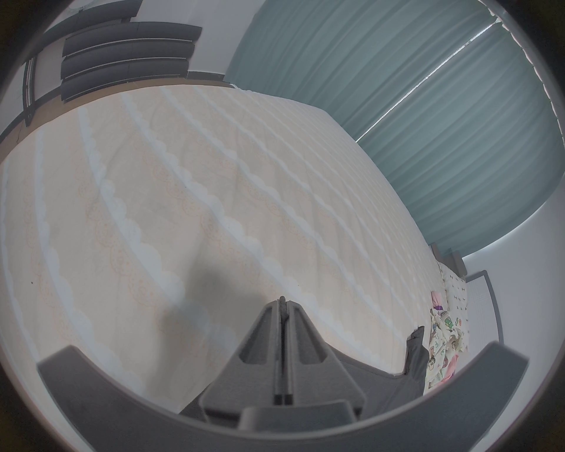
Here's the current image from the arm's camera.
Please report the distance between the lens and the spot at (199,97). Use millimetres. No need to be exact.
225 millimeters

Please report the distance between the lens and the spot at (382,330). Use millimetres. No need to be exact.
204 millimeters

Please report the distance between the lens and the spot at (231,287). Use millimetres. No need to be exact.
123 millimeters

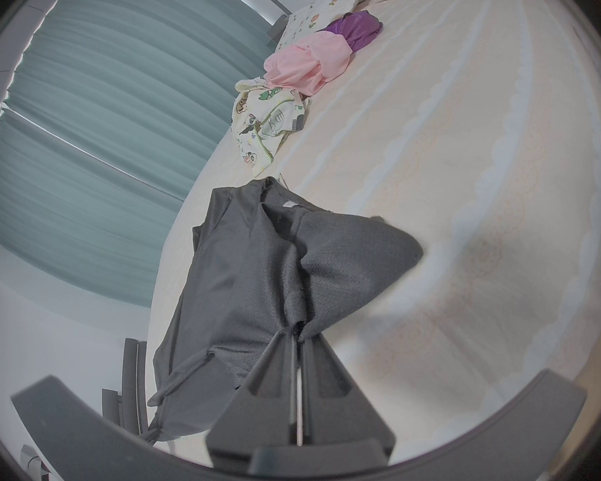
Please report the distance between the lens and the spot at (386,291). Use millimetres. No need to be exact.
100 millimeters

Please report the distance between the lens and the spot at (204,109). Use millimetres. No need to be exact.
1124 millimeters

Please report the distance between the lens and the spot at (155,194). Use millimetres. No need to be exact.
1306 millimeters

